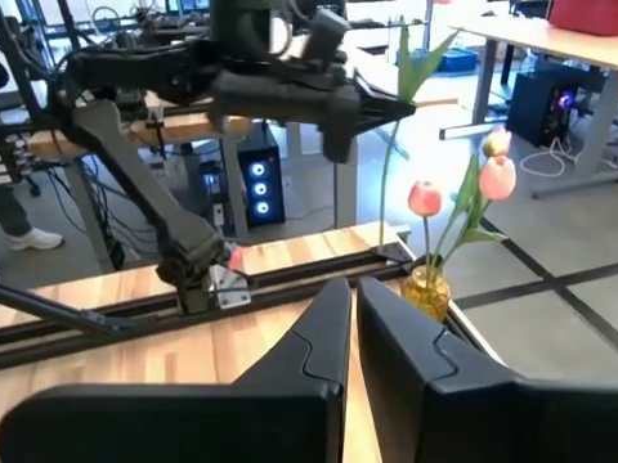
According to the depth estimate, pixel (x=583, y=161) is 2.66 m from the camera.
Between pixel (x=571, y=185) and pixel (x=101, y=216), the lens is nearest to pixel (x=101, y=216).
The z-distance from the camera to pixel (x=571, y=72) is 3.06 m.
